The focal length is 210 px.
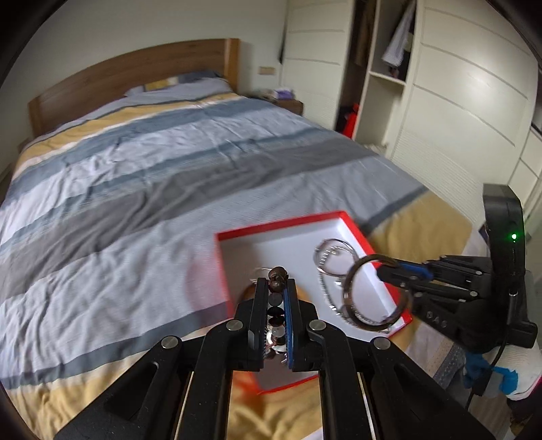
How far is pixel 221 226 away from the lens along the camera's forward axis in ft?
1.083

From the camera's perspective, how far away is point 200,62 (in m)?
1.172

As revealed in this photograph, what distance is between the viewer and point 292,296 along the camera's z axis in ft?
0.321

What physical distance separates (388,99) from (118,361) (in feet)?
6.607

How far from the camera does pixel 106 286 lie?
226 millimetres

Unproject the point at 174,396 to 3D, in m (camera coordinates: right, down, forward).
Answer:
(-0.030, 0.049, 0.041)

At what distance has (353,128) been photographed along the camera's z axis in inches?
55.81

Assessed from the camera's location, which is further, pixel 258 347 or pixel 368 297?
pixel 368 297

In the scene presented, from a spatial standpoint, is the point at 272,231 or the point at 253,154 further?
the point at 253,154

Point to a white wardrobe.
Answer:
(457,101)

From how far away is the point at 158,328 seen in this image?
0.672 ft

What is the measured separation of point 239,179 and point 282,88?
1.715 m

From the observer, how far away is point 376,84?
44.69 inches

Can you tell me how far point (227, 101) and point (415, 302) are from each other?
4.251 feet

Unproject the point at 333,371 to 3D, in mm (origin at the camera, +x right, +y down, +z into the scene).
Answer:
(17, 41, 49)

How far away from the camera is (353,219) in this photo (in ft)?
1.197

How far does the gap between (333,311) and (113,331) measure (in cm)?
29.2

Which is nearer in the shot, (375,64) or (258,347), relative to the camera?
(258,347)
